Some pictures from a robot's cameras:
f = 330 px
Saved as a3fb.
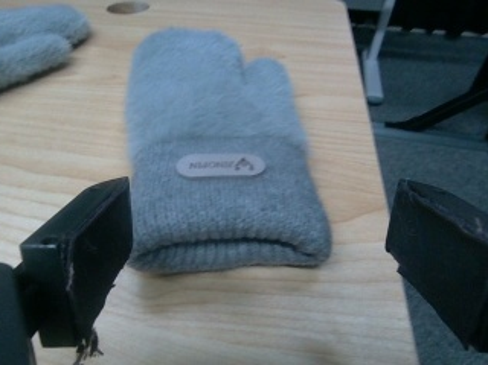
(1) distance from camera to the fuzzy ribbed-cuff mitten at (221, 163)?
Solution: 5.5 inches.
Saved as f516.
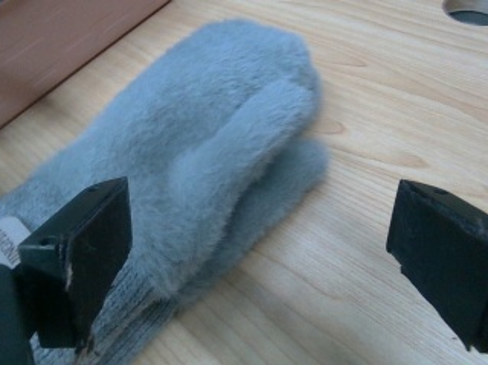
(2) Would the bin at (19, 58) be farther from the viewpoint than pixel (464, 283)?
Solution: Yes.
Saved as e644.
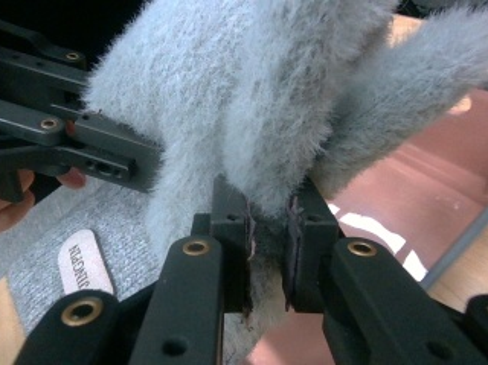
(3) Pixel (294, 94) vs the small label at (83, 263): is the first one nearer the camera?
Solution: Yes.
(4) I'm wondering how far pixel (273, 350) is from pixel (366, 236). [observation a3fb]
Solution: 2.7 inches.
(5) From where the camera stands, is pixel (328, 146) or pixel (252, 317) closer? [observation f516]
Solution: Pixel (252, 317).
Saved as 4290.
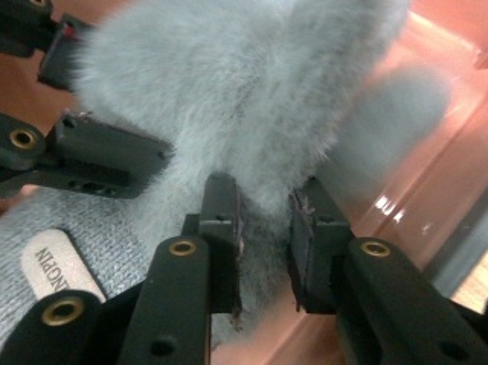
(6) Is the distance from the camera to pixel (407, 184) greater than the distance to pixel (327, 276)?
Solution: Yes.
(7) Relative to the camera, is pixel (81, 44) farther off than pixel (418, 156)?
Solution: No.
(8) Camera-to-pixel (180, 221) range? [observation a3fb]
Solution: 4.7 inches.
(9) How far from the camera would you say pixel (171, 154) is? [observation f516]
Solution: 6.3 inches.
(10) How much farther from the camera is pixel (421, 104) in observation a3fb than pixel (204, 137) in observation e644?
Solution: 51.4 inches.
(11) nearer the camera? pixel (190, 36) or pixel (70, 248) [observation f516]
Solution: Pixel (70, 248).
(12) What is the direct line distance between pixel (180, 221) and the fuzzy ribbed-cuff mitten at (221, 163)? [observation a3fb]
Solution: 1.3 inches.
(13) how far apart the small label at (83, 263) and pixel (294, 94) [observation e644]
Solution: 12.8 inches.
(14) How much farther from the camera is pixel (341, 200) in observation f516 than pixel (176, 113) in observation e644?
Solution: 3.0 inches.
